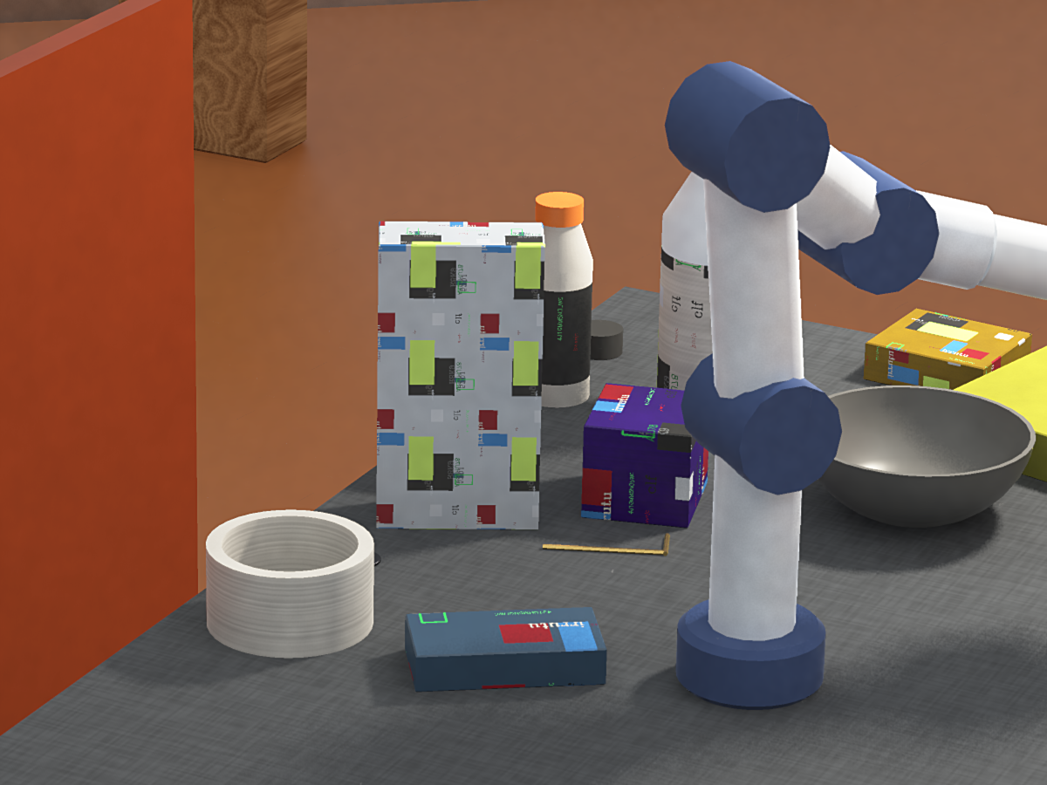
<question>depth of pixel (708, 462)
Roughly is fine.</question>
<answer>About 2.5 meters.</answer>
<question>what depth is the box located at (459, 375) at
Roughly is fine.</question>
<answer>About 2.4 meters.</answer>
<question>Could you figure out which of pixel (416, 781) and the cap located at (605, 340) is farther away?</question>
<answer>The cap located at (605, 340).</answer>
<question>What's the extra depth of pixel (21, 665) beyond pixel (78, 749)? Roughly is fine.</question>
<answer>About 0.7 meters.</answer>
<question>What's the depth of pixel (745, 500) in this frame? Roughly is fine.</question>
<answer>About 2.2 meters.</answer>
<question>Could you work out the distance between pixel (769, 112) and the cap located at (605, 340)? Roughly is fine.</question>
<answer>About 0.6 meters.</answer>
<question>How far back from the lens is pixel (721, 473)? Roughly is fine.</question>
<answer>About 2.2 meters.</answer>
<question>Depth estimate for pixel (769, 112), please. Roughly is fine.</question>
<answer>About 2.1 meters.</answer>
